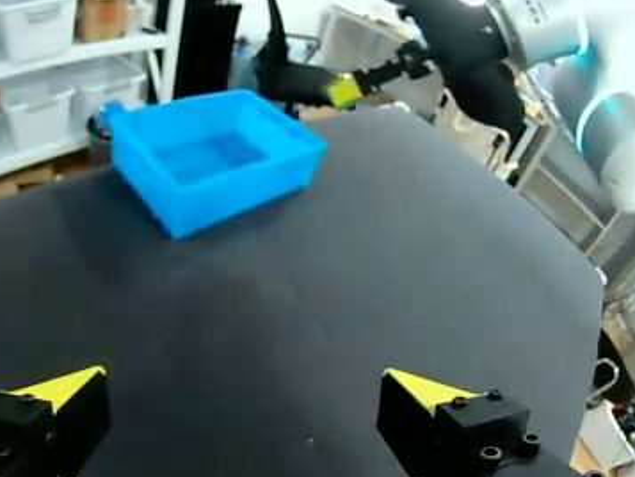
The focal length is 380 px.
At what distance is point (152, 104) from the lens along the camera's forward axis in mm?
1588

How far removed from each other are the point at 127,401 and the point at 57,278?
0.141 metres

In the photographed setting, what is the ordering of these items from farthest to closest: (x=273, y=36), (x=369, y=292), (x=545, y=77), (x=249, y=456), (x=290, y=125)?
(x=545, y=77) > (x=273, y=36) > (x=290, y=125) > (x=369, y=292) > (x=249, y=456)

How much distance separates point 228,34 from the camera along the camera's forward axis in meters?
1.615

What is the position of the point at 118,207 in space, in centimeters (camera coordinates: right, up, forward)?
(-22.3, 3.6, 38.0)

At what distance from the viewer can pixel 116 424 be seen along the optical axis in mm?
227

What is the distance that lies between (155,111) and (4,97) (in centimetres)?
118.4

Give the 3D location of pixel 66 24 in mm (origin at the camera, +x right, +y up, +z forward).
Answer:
(-809, 745, 907)

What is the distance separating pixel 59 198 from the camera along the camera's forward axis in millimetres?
358

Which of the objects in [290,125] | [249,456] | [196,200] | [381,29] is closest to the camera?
[249,456]

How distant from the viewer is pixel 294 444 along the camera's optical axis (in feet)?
0.890

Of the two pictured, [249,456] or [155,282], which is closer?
[249,456]

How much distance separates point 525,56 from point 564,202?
301.8cm

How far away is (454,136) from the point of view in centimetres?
175.5

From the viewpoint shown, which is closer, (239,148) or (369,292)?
(369,292)

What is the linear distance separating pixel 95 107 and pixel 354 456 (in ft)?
5.009

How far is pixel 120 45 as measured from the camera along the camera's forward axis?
3.783 ft

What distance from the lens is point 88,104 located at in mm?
1231

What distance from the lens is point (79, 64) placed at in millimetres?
1281

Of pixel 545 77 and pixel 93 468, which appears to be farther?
pixel 545 77

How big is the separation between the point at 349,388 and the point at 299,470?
0.092 metres

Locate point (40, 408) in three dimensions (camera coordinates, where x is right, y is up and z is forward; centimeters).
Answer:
(-5.9, -3.9, 5.9)

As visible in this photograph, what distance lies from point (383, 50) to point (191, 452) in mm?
3375
